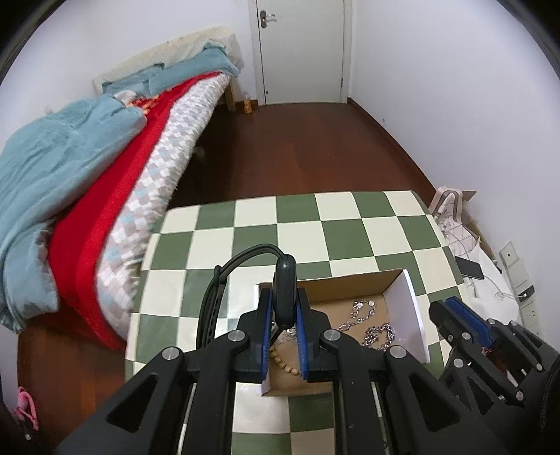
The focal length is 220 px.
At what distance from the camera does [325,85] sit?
1.74 m

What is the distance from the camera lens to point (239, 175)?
117.1 centimetres

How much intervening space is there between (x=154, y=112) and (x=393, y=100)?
147.0 centimetres

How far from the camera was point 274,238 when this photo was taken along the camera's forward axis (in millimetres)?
348

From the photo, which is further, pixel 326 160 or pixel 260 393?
pixel 326 160

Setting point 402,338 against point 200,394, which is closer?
point 200,394

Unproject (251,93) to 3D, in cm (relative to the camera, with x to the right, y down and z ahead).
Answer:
(-30.4, -142.8, 176.7)

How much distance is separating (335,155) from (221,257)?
1.17 m

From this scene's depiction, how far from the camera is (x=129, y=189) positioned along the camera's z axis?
0.42 m

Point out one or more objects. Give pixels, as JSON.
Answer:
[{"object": "black band", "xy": [284, 294]}]

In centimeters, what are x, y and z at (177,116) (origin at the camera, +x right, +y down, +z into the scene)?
(-42.5, -49.3, 69.6)

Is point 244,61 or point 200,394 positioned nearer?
point 200,394

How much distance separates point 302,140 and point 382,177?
1.997 ft

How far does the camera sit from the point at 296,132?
4.821ft

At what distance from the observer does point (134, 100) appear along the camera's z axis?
1178 mm

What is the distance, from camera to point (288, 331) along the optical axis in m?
0.26

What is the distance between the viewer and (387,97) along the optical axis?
1.19 metres

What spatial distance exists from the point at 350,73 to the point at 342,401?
240.3cm
